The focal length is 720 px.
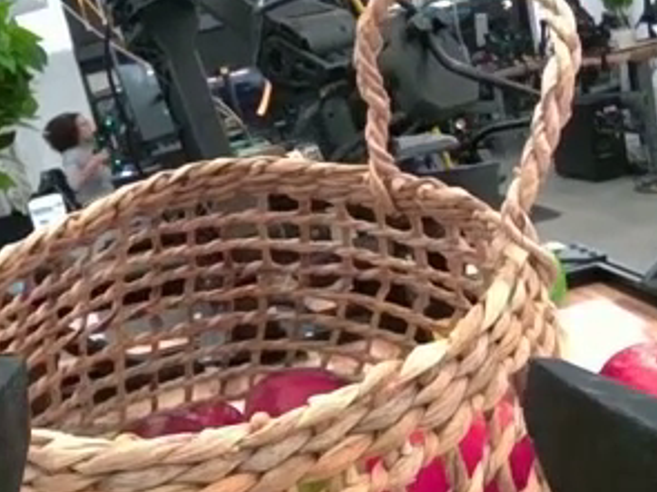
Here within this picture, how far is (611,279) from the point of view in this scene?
769 mm

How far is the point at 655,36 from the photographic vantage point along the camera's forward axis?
4.31 meters

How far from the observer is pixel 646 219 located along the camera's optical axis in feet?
12.55

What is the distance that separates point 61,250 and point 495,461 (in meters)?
0.25

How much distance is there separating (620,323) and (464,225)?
0.36 metres

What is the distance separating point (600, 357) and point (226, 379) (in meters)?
0.31

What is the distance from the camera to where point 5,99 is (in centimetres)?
57.5

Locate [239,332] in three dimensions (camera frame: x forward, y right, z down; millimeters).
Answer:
(492, -63, 60)

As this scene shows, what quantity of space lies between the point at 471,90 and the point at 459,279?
0.14 m

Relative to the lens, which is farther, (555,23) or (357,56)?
(357,56)

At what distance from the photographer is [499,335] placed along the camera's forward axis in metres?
0.25

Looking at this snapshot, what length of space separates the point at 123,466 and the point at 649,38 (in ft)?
15.49

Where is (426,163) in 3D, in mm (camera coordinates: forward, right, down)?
(514, 65, -57)

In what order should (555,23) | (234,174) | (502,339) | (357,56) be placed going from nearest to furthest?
(502,339) < (555,23) < (357,56) < (234,174)

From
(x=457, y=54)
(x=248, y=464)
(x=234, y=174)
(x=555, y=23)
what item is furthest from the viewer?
(x=457, y=54)

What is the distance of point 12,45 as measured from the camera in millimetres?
573

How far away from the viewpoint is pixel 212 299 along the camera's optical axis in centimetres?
47.4

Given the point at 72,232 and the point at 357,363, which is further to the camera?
the point at 357,363

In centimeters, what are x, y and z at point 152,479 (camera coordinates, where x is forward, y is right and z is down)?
(18.8, -4.8, 6.3)

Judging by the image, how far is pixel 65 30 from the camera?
482.8 centimetres

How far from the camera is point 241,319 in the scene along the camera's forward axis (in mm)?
486

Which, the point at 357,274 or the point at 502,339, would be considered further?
the point at 357,274

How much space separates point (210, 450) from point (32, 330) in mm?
224
